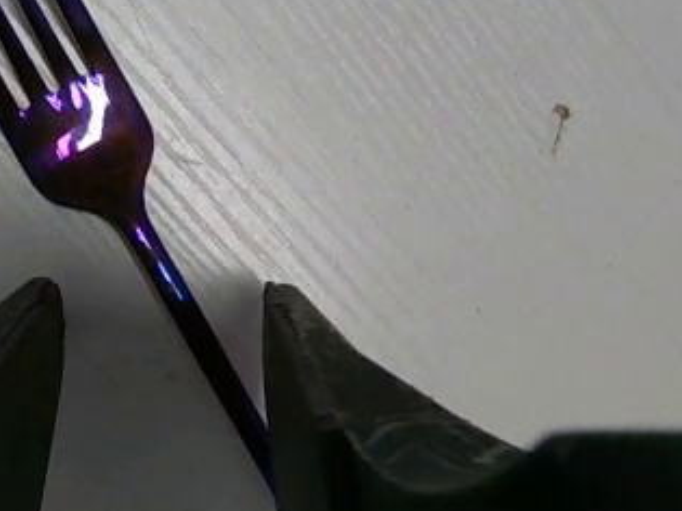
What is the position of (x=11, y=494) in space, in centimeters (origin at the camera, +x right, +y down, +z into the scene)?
(-4.0, 3.0, 10.1)

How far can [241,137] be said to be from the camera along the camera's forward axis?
15.5 cm

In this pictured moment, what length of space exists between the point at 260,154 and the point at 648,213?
0.082 meters

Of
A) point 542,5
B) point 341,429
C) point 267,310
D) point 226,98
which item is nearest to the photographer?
point 341,429

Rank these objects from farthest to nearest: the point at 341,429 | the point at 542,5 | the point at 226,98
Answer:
the point at 542,5 > the point at 226,98 > the point at 341,429

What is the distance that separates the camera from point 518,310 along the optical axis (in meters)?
0.176

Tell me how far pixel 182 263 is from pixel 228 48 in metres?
0.040

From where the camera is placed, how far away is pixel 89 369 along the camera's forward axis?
148mm

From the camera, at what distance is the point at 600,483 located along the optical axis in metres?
0.036

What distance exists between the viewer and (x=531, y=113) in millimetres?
175

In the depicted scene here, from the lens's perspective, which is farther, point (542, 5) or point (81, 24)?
point (542, 5)

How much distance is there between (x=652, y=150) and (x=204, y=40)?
0.310ft

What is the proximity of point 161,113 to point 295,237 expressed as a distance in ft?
0.111

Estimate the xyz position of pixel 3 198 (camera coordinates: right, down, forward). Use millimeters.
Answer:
(-59, -10, 141)

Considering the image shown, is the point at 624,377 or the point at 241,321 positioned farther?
the point at 624,377

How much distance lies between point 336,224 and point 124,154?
0.138 feet

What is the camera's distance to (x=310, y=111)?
0.159 metres

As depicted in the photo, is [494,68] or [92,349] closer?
[92,349]

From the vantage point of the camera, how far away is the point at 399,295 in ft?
0.548

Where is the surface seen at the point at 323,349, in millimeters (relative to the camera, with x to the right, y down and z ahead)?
(-2, 12, 109)

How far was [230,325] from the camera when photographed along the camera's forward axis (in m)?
0.156

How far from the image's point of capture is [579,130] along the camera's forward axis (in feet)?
0.585

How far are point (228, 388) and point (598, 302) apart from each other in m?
0.077
